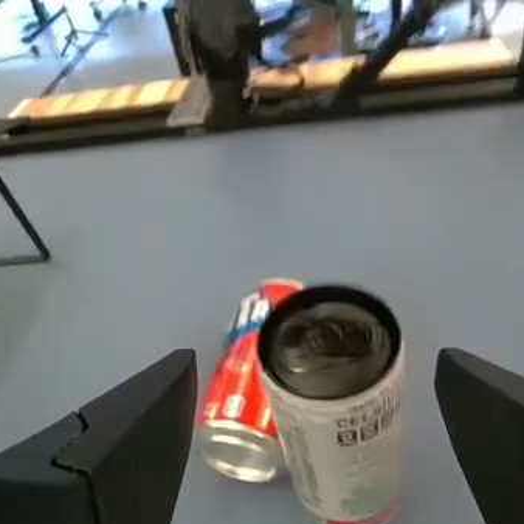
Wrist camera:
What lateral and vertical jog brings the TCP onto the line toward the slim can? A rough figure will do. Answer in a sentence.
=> To point right at the slim can, I need to shift 10 mm to the right and 42 mm down.
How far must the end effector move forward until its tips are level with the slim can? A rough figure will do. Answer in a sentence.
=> Along where the gripper points, the separation between its tips and the slim can is 49 mm.
